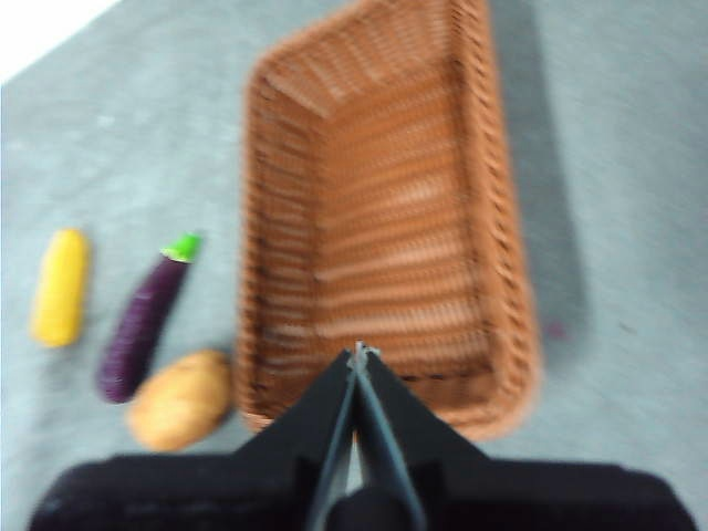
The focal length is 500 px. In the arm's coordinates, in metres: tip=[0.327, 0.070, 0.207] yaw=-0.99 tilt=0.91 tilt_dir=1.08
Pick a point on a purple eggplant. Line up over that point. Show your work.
Purple eggplant: pixel (124, 367)
Going straight down, the gripper lands at: (502, 409)
Offset right in the image ≈ -0.329 m
Offset up in the image ≈ 0.053 m
Image right, in the arm's axes = (cos(yaw), sin(yaw)) = (cos(-0.99), sin(-0.99)) = (0.549, -0.836)
Image up, in the arm's axes = (-sin(yaw), cos(yaw)) = (0.836, 0.549)
Move = offset right × image right + offset up × image up = -0.329 × (0.549, -0.836) + 0.053 × (0.836, 0.549) = (-0.136, 0.304) m
Target = tip + move = (0.327, 0.070) + (-0.136, 0.304) = (0.191, 0.374) m
Length of the move = √((-0.136)² + 0.304²) = 0.333 m
Already lined up (within 0.02 m)? 0.333 ≥ 0.02, so no
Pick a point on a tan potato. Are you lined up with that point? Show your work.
Tan potato: pixel (183, 403)
Going straight down, the gripper lands at: (502, 409)
Offset right in the image ≈ -0.233 m
Offset up in the image ≈ 0.017 m
Image right, in the arm's axes = (cos(yaw), sin(yaw)) = (cos(-0.99), sin(-0.99)) = (0.549, -0.836)
Image up, in the arm's axes = (-sin(yaw), cos(yaw)) = (0.836, 0.549)
Move = offset right × image right + offset up × image up = -0.233 × (0.549, -0.836) + 0.017 × (0.836, 0.549) = (-0.114, 0.204) m
Target = tip + move = (0.327, 0.070) + (-0.114, 0.204) = (0.213, 0.274) m
Length of the move = √((-0.114)² + 0.204²) = 0.234 m
Lined up (within 0.02 m)? 0.234 ≥ 0.02, so no
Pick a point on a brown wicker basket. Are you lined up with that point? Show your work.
Brown wicker basket: pixel (382, 232)
Going straight down, the gripper lands at: (502, 409)
Offset right in the image ≈ -0.082 m
Offset up in the image ≈ 0.125 m
Image right, in the arm's axes = (cos(yaw), sin(yaw)) = (cos(-0.99), sin(-0.99)) = (0.549, -0.836)
Image up, in the arm's axes = (-sin(yaw), cos(yaw)) = (0.836, 0.549)
Move = offset right × image right + offset up × image up = -0.082 × (0.549, -0.836) + 0.125 × (0.836, 0.549) = (0.059, 0.137) m
Target = tip + move = (0.327, 0.070) + (0.059, 0.137) = (0.386, 0.207) m
Length of the move = √(0.059² + 0.137²) = 0.149 m
Lined up (within 0.02 m)? 0.149 ≥ 0.02, so no
